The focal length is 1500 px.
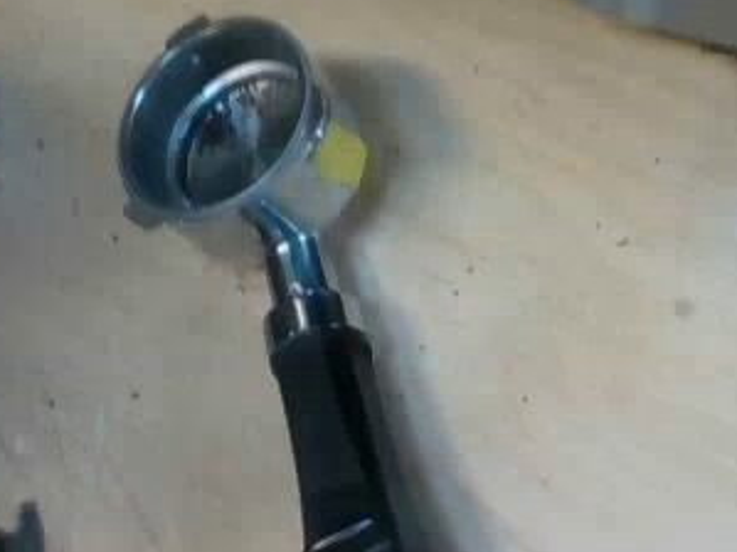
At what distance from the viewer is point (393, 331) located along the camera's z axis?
1.299ft

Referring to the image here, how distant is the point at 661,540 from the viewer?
34.7 centimetres

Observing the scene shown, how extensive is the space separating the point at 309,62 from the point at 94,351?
11.0cm

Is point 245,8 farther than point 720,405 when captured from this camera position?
Yes

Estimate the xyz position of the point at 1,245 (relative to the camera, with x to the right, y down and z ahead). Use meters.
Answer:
(-0.109, -0.009, 0.460)

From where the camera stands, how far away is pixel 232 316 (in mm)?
418

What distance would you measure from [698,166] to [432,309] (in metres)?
0.08

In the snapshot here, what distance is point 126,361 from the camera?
1.399ft

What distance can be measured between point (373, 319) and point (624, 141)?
81 millimetres

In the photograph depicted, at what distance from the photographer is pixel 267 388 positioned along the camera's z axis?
405 millimetres

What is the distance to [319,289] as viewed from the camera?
0.39 m

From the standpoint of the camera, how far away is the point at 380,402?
1.234 feet

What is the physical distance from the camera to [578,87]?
400 millimetres

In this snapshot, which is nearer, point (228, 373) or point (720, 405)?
point (720, 405)

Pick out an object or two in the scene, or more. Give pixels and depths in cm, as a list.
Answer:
- table (711, 326): 36.1 cm

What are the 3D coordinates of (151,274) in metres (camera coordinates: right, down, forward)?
(-0.062, 0.000, 0.434)
